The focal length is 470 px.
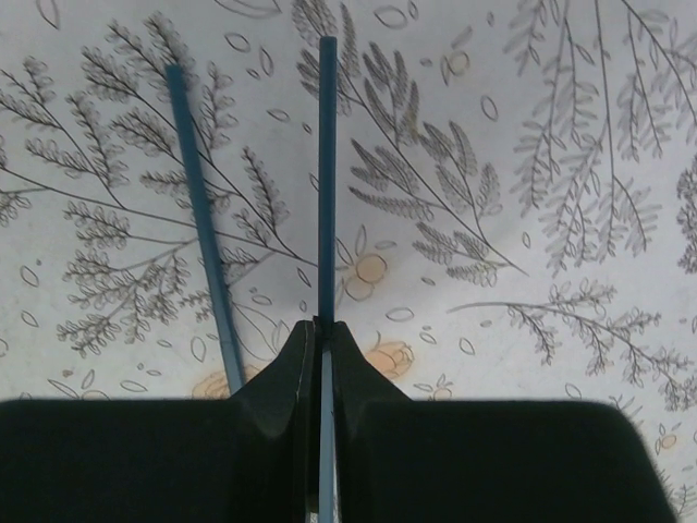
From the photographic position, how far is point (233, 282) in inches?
5.96

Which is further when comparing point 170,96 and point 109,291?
point 109,291

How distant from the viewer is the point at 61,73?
0.120 metres

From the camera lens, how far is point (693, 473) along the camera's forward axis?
8.98 inches

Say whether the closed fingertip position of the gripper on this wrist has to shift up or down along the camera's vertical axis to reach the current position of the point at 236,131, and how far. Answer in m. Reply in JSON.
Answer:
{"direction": "up", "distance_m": 0.058}

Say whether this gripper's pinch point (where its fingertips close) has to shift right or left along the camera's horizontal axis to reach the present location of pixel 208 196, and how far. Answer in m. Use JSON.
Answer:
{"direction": "left", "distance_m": 0.034}

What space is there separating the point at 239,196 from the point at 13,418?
11.3 cm

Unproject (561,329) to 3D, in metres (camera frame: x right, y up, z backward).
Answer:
(0.081, -0.026, -0.180)

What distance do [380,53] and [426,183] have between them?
0.134ft

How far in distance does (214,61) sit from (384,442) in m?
0.121

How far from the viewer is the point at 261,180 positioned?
0.459ft

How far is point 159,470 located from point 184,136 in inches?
4.54

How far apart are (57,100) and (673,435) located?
0.273m

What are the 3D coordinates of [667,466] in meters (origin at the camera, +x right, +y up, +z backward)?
(0.150, -0.097, -0.223)

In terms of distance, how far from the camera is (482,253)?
16.2 centimetres

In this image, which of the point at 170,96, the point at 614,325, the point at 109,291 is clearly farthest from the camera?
the point at 614,325

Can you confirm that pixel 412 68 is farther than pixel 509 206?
No

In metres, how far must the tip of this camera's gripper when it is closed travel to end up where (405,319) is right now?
0.034

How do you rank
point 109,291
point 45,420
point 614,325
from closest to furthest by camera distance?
point 45,420, point 109,291, point 614,325

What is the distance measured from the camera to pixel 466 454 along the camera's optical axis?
0.032 m

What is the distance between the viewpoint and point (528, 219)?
0.159 meters

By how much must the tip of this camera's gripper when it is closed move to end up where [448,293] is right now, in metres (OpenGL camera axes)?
(0.043, 0.009, -0.017)

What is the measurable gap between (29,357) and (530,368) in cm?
18.1

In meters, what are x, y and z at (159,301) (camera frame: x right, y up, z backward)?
(-0.062, -0.013, -0.150)

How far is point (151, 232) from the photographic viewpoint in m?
0.141

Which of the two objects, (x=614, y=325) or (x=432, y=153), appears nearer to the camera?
(x=432, y=153)

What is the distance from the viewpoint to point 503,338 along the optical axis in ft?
0.583
